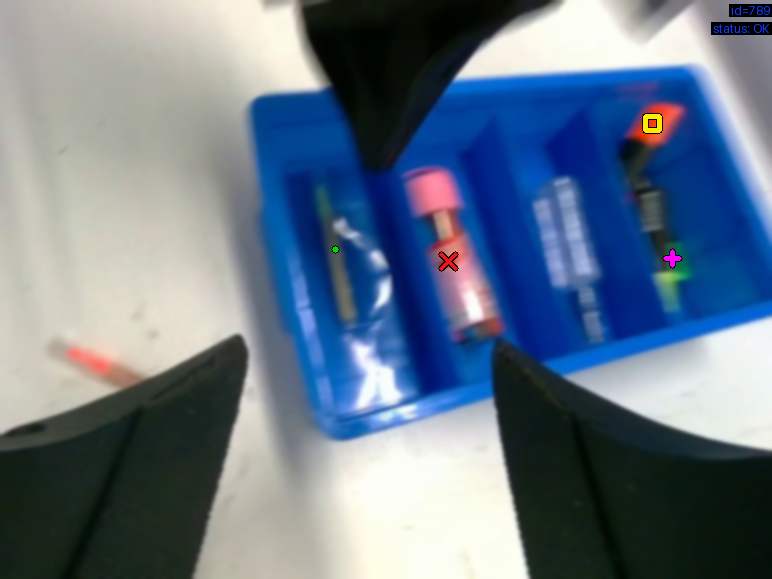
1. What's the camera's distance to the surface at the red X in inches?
12.3 in
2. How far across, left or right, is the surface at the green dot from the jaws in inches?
left 1.2 in
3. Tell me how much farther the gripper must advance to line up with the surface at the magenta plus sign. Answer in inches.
7.4 in
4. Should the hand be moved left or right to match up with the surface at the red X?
right
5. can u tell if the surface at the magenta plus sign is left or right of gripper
right
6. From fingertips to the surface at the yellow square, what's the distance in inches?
13.8 in
